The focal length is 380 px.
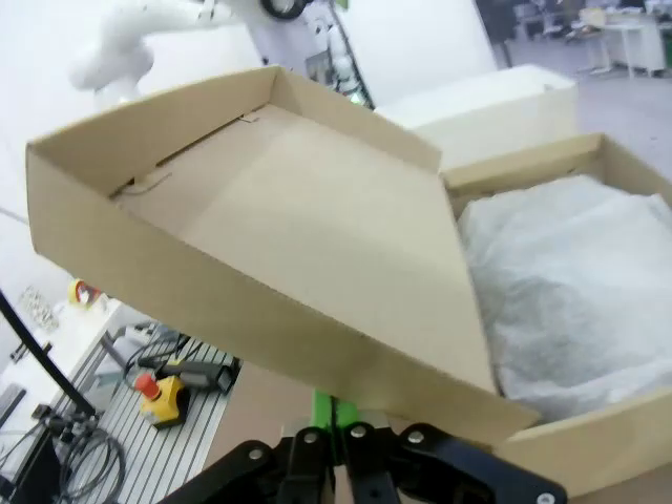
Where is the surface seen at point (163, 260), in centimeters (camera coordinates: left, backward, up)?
(4.6, -9.5, 0.0)

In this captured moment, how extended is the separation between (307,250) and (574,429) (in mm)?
155

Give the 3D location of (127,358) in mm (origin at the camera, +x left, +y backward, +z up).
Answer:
(875, -1417, -415)

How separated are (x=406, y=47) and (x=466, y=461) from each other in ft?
11.972

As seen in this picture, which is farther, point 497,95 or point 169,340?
point 169,340

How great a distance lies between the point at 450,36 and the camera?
10.193 feet

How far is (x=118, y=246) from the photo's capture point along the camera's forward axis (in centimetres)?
9.5

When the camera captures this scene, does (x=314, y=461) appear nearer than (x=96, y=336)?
Yes

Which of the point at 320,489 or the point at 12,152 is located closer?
the point at 320,489

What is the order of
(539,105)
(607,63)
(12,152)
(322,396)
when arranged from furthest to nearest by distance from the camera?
(607,63), (12,152), (539,105), (322,396)

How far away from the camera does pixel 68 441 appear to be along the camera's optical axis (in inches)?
26.57

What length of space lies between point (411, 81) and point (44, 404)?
3536 mm

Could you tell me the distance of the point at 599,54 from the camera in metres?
3.599

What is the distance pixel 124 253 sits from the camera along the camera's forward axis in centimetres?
9.6

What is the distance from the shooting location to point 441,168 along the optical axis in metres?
0.570

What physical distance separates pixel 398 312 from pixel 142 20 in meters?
0.761

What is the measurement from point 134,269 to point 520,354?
0.251 m

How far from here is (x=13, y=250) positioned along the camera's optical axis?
42.35 inches

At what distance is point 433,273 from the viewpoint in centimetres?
22.4

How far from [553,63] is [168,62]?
4.331 metres

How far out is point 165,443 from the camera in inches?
23.40

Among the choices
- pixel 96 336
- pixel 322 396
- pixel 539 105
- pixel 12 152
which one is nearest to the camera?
pixel 322 396

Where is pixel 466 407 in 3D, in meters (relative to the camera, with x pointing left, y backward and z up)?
(-0.043, -0.113, -0.048)
